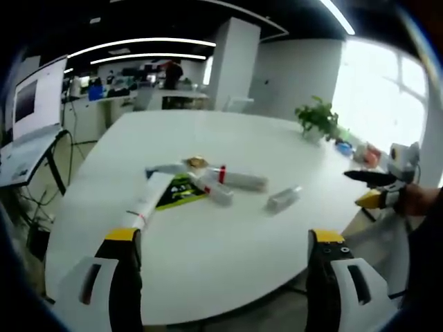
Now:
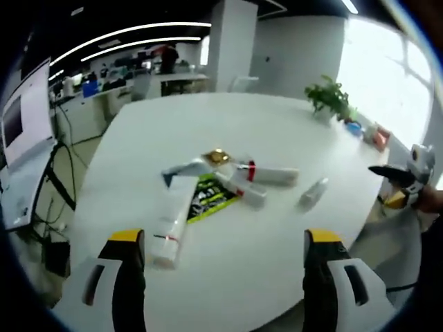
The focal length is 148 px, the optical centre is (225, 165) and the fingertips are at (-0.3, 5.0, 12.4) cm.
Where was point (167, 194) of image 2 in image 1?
[145, 186]
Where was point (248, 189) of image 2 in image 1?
[215, 188]
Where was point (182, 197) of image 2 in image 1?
[156, 189]
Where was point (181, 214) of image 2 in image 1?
[151, 201]
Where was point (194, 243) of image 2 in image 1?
[159, 227]
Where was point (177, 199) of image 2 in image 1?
[152, 189]
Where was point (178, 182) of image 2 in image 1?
[155, 177]
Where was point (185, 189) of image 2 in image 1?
[160, 183]
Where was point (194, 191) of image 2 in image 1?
[168, 185]
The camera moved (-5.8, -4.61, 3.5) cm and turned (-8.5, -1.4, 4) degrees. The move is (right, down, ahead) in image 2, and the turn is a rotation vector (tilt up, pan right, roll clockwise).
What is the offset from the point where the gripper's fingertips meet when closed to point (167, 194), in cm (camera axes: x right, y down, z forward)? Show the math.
Match in image 1: (145, 186)
Lens distortion: large, but it has little effect on this depth
Without the rotation = (145, 186) rotated by (8.5, 1.4, -4) degrees = (151, 169)
Parallax in y = 169 - 194 = -25 px
Pixels from centre = 169 - 165 = 4 px
Depth = (focal length * move down - pixels from centre * move ahead) / parallax = (148 * (-4.61) - 4 * 3.5) / (-25) = (-682.28 - 14) / (-25) = -696.28 / (-25) = 27.9 cm
Right of the camera ≈ -11.5 cm
Down from the camera ≈ 5.9 cm
From the fingertips = (right, down, depth) - fingertips = (-11.5, 5.9, 27.9) - (-0.3, 5.0, 12.4) = (-11.2, 0.9, 15.5) cm
Between the fingers? no
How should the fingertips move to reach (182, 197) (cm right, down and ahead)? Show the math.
Match in image 1: (156, 189)
Lens distortion: small
Without the rotation = (156, 189) rotated by (8.5, 1.4, -4) degrees = (162, 171)
Parallax in y = 171 - 197 = -26 px
Pixels from centre = 171 - 165 = 6 px
Depth = (focal length * move down - pixels from centre * move ahead) / parallax = (148 * (-4.61) - 6 * 3.5) / (-26) = (-682.28 - 21) / (-26) = -703.28 / (-26) = 27.0 cm
Right of the camera ≈ -8.1 cm
Down from the camera ≈ 6.2 cm
From the fingertips = (right, down, depth) - fingertips = (-8.1, 6.2, 27.0) - (-0.3, 5.0, 12.4) = (-7.8, 1.2, 14.6) cm
Between the fingers? no
